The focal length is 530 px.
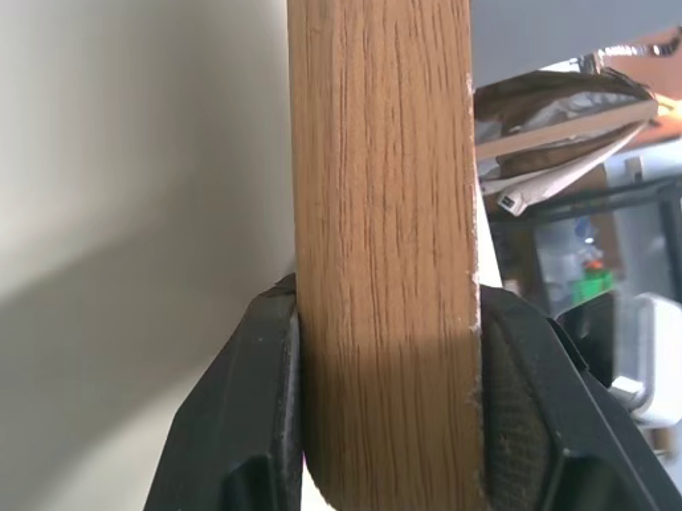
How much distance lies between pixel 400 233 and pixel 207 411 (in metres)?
0.035

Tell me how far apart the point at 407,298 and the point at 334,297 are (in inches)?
0.40

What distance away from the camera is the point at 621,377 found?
158 mm

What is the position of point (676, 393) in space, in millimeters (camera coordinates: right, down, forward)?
(101, 42, 157)

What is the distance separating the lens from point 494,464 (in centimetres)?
7.2

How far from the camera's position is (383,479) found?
0.240 feet

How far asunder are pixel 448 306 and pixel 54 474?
0.067m

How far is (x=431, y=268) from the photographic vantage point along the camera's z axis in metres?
0.074

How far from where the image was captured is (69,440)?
0.085 meters

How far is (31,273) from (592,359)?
0.164m

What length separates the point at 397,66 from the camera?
79mm

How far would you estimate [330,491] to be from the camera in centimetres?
7.6

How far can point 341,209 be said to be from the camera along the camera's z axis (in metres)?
0.076

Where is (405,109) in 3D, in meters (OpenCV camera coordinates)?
(0.010, -0.022, 0.078)

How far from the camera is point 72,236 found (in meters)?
0.095

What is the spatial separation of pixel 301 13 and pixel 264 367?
57 millimetres

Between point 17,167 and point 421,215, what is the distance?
7.0 centimetres

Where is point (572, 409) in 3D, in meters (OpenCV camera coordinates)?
(0.026, 0.018, 0.060)
